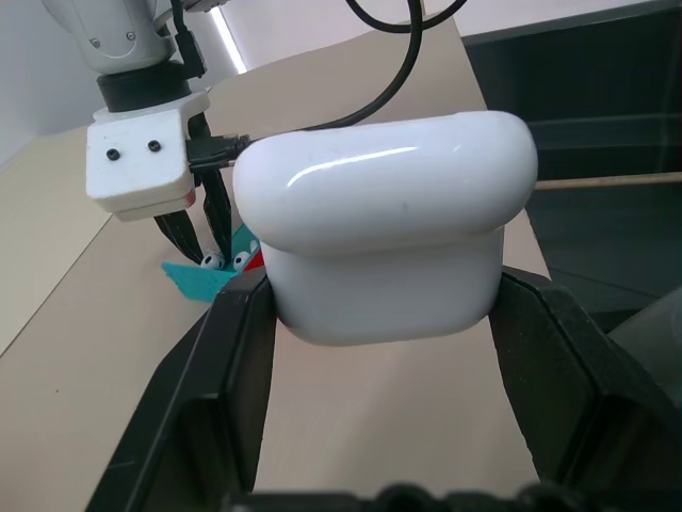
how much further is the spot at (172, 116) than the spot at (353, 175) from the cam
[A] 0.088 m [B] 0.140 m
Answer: B
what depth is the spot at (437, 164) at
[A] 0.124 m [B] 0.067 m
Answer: B
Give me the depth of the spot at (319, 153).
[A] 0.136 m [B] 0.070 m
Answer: B
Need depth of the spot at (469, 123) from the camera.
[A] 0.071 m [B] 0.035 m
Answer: A
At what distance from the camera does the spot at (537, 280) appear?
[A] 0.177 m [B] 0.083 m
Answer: B
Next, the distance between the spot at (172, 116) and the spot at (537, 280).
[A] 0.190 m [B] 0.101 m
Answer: A
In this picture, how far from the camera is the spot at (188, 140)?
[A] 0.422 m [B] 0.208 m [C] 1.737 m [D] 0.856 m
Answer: B
